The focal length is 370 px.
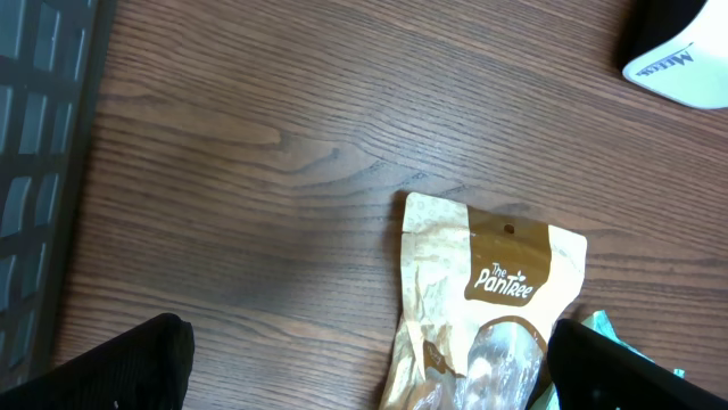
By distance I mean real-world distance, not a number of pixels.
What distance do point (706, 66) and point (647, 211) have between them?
0.357ft

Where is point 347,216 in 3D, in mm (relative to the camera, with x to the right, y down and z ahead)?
(-13, 8, 256)

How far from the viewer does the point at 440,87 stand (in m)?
0.255

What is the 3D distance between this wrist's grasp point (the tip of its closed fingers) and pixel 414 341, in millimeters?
169

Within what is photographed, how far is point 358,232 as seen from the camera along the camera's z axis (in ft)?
0.846

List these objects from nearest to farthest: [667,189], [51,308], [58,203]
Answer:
[58,203], [51,308], [667,189]

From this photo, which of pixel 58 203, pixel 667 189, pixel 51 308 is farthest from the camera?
pixel 667 189

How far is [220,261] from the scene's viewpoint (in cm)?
24.6

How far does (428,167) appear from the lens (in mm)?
260

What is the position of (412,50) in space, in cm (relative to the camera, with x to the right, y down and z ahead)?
(3.2, -10.5, 25.0)

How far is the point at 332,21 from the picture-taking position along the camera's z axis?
0.240 meters

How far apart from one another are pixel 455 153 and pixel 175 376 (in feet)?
0.715

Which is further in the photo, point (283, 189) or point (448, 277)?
point (283, 189)

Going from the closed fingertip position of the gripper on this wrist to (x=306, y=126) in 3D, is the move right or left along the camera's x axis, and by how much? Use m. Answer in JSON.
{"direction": "left", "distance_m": 0.038}

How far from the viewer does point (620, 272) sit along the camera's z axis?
291mm

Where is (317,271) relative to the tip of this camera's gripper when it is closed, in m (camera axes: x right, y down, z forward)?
(-0.032, 0.012, 0.161)

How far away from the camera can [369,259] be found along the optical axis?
0.261m

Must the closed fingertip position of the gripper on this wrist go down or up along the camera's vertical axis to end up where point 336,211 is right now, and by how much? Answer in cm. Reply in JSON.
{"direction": "up", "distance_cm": 3.0}

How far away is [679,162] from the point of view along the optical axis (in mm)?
288

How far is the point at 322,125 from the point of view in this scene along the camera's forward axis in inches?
9.71

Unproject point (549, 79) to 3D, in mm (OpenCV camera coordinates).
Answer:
(133, -92, 265)

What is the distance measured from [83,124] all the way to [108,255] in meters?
0.082

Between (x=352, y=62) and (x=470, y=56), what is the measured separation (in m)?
0.083

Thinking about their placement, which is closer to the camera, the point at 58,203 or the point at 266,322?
the point at 58,203

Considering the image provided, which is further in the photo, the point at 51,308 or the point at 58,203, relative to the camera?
the point at 51,308

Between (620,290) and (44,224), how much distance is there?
386 mm

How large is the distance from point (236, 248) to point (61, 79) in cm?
12.9
